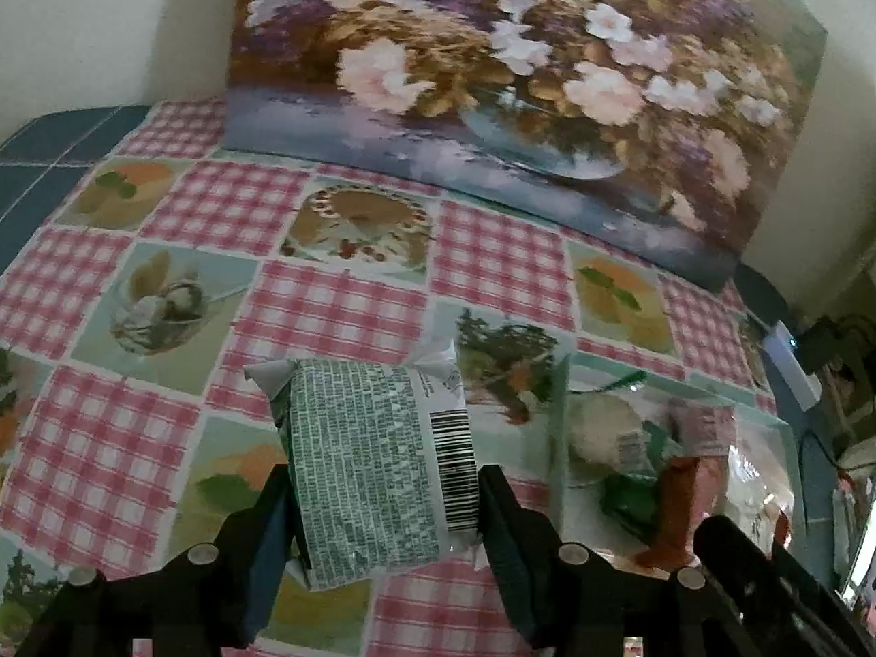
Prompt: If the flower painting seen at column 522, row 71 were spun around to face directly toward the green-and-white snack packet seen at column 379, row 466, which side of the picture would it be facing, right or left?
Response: left

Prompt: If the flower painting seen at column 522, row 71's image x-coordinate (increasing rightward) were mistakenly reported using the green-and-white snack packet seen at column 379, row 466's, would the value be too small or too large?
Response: too small

